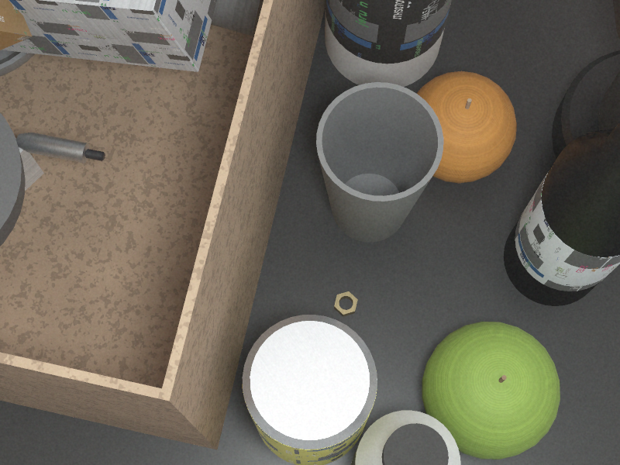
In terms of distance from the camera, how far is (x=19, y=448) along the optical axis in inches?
24.97

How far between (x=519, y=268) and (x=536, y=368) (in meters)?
0.07

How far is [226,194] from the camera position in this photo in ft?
1.50

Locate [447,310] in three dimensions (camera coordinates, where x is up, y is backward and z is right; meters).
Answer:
(-0.047, -0.657, 0.084)

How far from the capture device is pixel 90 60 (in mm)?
701

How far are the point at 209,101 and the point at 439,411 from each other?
249 mm

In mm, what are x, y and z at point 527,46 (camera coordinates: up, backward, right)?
(122, -706, 142)

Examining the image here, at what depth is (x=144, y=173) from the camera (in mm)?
679

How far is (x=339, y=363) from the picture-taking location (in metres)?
0.53

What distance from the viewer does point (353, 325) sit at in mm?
654

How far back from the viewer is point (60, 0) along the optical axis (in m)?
0.53

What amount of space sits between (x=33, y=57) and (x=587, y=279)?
376mm

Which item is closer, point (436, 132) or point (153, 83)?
point (436, 132)

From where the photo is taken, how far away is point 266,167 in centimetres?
58.0

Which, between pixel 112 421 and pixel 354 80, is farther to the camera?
pixel 354 80

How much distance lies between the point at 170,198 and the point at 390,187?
13.8cm

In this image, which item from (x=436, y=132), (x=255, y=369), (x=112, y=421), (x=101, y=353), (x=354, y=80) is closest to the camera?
(x=255, y=369)
